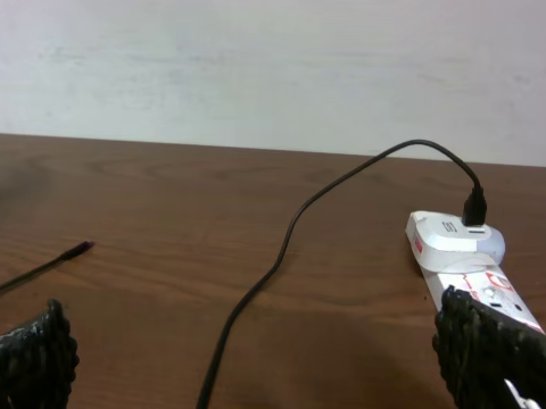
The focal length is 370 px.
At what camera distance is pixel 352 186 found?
0.509m

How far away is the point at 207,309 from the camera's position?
1.033 feet

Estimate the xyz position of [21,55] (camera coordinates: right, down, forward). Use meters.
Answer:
(-0.409, -0.243, 0.565)

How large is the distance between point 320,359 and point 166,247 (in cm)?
19.6

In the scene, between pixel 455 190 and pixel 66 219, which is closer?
pixel 66 219

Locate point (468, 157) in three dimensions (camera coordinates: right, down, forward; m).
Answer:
(0.307, -0.075, 0.605)

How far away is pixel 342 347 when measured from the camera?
0.289 metres

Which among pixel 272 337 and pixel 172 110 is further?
pixel 172 110

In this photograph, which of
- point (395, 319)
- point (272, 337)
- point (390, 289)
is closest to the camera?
point (272, 337)

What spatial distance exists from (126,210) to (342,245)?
259mm

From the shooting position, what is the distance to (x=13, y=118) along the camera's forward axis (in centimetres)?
62.4

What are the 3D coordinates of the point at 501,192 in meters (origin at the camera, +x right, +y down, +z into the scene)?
(0.297, -0.016, 0.503)

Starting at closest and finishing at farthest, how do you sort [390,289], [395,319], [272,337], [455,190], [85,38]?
1. [272,337]
2. [395,319]
3. [390,289]
4. [455,190]
5. [85,38]

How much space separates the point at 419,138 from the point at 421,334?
0.376 m

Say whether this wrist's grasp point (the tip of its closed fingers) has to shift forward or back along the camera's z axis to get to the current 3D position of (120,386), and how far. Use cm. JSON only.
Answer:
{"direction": "forward", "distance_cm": 15.5}

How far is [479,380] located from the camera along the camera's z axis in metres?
0.086

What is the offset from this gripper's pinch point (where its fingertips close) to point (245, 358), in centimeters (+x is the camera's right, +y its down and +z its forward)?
(-1.4, 8.1, 18.0)

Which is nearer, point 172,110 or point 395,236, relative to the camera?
point 395,236

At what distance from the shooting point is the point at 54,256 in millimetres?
365

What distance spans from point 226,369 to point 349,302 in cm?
12.3

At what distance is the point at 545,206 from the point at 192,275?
0.436m

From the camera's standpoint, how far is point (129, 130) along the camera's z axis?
61.6cm

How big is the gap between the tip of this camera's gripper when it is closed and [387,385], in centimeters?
21.0

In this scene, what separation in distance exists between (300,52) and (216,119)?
0.167 meters

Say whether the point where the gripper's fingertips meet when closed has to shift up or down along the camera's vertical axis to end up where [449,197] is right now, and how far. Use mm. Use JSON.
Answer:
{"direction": "up", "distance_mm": 44}

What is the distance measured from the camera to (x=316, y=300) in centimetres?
32.8

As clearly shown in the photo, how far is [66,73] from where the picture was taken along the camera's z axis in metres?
0.575
